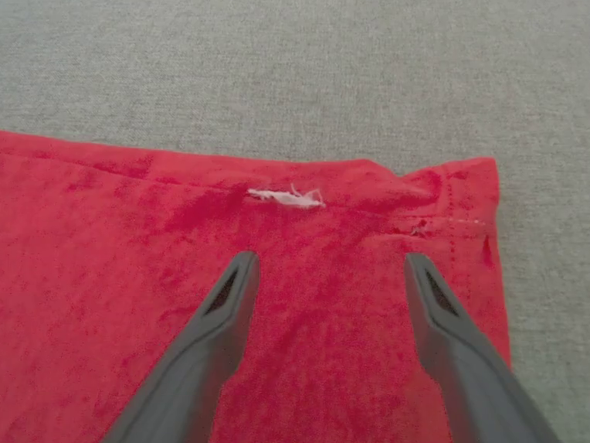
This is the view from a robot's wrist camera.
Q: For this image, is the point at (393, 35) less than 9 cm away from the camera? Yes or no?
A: no
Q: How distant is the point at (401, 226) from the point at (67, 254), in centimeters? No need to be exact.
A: 12 cm
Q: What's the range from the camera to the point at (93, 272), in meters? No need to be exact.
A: 0.13 m
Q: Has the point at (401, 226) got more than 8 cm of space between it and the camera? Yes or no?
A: yes
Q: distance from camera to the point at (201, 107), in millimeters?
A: 175 mm
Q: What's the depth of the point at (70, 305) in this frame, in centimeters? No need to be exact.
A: 13 cm
